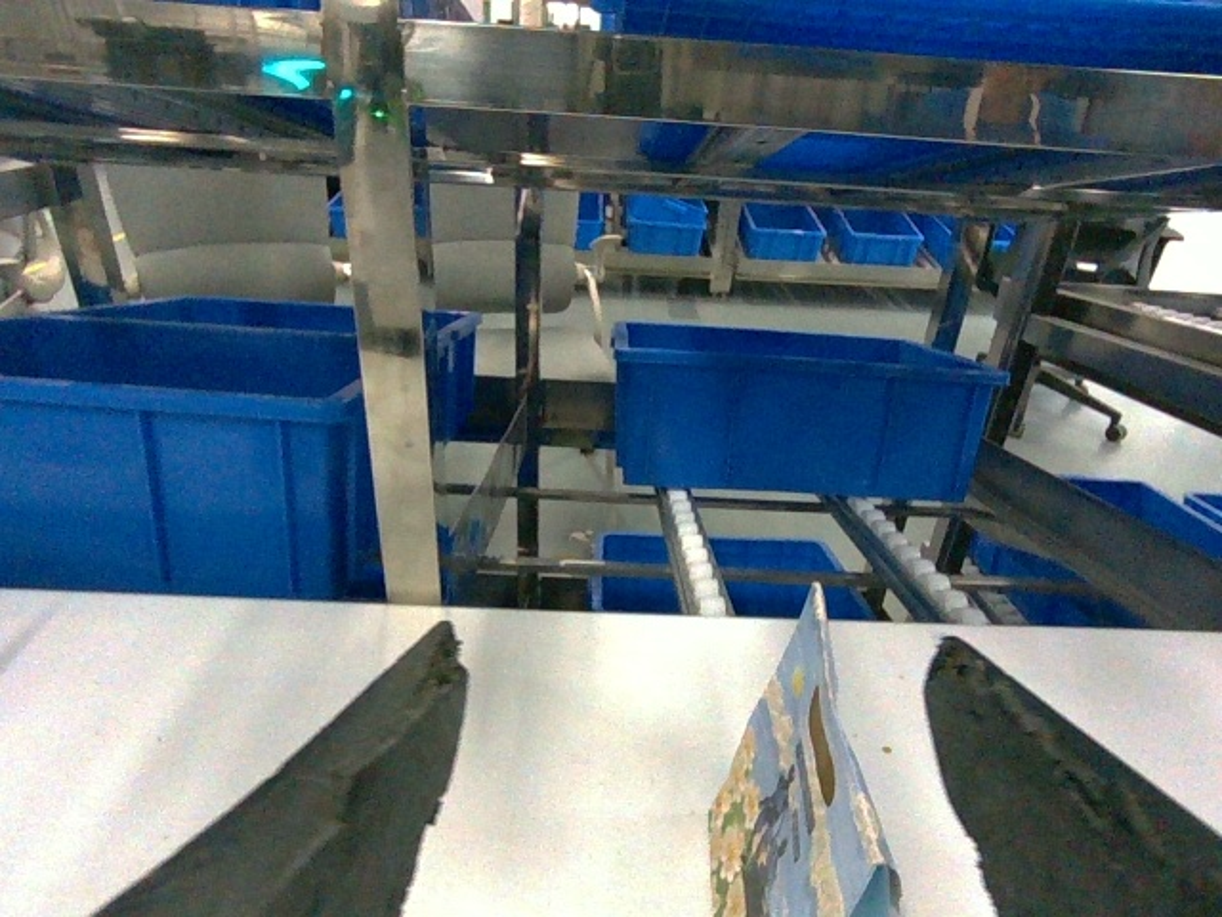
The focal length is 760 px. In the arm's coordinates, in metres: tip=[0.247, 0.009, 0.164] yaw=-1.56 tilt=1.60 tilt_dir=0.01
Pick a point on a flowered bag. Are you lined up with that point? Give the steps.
Flowered bag: pixel (802, 812)
Spot straight below the gripper: below the image
Gap right in the image ≈ 0.062 m
Gap up in the image ≈ 0.107 m
Image right, in the arm's axes = (cos(yaw), sin(yaw)) = (cos(-1.56), sin(-1.56)) = (0.011, -1.000)
Image up, in the arm's axes = (-sin(yaw), cos(yaw)) = (1.000, 0.011)
Move = gap right * image right + gap up * image up = 0.062 * (0.011, -1.000) + 0.107 * (1.000, 0.011) = (0.108, -0.061) m
Goal = tip + move = (0.247, 0.009) + (0.108, -0.061) = (0.355, -0.052) m
Distance to move = sqrt(0.108^2 + (-0.061)^2) = 0.124 m
Lined up (within 0.02 m)? 0.124 >= 0.02, so no
